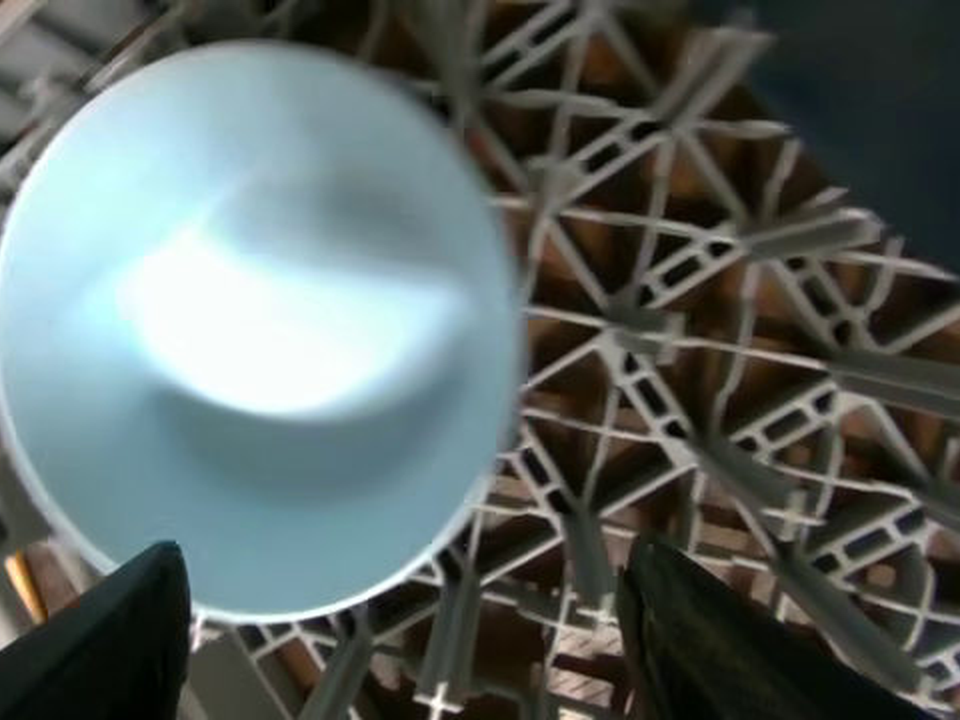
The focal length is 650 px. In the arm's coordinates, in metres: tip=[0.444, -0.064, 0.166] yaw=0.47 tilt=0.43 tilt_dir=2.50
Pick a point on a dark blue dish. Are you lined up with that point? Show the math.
Dark blue dish: pixel (911, 121)
Spot straight below the gripper: (439, 504)
Offset right in the image: about 0.097 m
Offset up in the image: about 0.083 m
Image right, in the arm's axes = (cos(yaw), sin(yaw)) = (cos(0.47), sin(0.47)) = (0.892, 0.453)
Image up, in the arm's axes = (-sin(yaw), cos(yaw)) = (-0.453, 0.892)
Move = offset right * image right + offset up * image up = 0.097 * (0.892, 0.453) + 0.083 * (-0.453, 0.892) = (0.049, 0.118) m
New position = tip + move = (0.444, -0.064) + (0.049, 0.118) = (0.493, 0.054) m
Distance to move = sqrt(0.049^2 + 0.118^2) = 0.128 m
Lined up (within 0.02 m)? 0.128 >= 0.02, so no
